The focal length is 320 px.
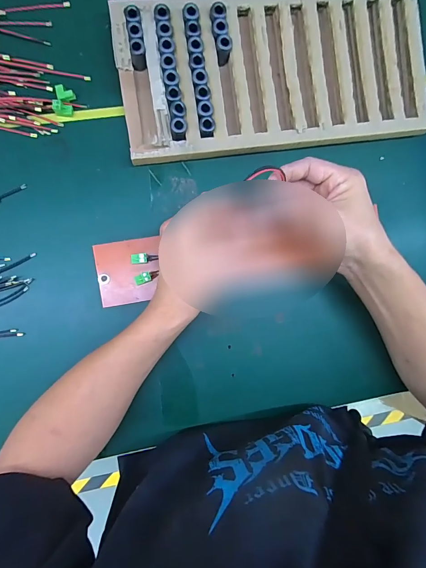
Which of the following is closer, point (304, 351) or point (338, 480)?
point (338, 480)

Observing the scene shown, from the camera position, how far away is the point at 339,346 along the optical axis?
39.4 centimetres

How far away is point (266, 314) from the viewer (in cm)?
39.2

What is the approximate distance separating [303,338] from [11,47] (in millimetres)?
474

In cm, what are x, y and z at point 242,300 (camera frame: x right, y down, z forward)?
(3.6, 2.1, 38.6)

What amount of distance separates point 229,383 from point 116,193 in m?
0.267

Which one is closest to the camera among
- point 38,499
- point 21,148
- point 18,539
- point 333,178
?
point 18,539

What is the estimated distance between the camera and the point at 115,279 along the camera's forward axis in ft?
1.167

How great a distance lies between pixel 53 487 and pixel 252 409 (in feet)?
0.740

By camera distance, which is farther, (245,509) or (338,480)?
(338,480)

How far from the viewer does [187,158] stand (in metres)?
0.364

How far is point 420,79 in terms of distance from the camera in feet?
1.291

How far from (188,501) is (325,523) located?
0.098 meters

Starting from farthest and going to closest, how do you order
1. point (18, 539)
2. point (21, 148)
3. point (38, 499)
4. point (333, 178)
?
point (21, 148)
point (333, 178)
point (38, 499)
point (18, 539)

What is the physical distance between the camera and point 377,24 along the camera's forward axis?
392 millimetres

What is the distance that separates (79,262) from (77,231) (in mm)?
36

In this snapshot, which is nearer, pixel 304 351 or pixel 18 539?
pixel 18 539

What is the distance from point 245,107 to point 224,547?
405 millimetres

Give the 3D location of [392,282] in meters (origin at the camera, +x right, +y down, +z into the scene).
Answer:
(0.186, 0.000, 0.334)

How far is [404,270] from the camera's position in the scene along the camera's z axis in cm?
32.8

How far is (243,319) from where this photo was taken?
0.388 meters

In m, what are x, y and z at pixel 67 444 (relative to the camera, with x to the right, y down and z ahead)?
(-0.133, 0.147, 0.281)

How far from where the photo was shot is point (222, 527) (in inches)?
8.12
